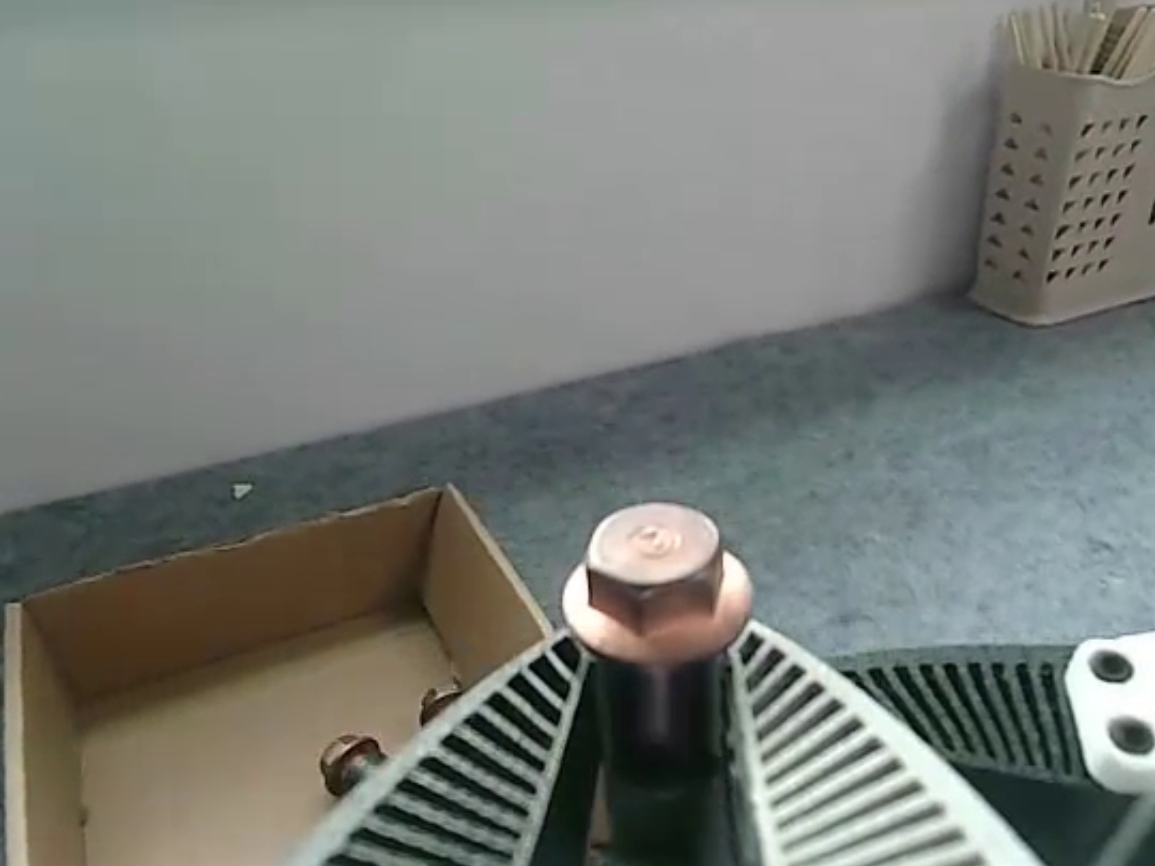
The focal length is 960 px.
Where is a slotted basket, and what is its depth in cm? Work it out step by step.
Position in the image: (1089, 182)
Edge pixels: (1078, 316), (1115, 79)
Size in the image = sqrt((1115 - 1078)^2 + (316 - 79)^2) = 240 px
True size: about 15.4 cm
Depth = focal length * true size / size in the image = 960 * 15.4 / 240 = 61.6 cm
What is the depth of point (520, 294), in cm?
52.4
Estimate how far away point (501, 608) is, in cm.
33.6
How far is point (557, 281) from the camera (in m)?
0.53
